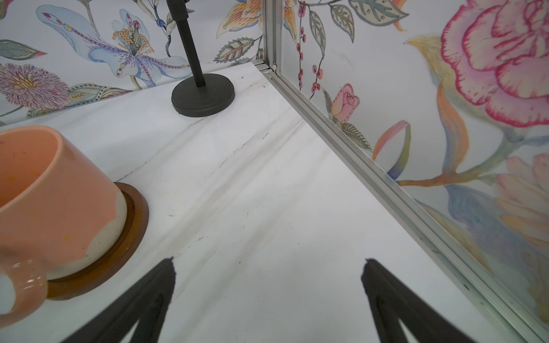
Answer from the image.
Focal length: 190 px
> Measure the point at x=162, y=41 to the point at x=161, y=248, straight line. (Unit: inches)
roughly 14.9 inches
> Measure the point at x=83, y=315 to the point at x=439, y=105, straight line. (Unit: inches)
roughly 15.1 inches
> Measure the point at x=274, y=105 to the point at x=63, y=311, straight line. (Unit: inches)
roughly 13.0 inches
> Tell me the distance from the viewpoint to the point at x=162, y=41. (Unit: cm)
It's about 38.5 centimeters away.
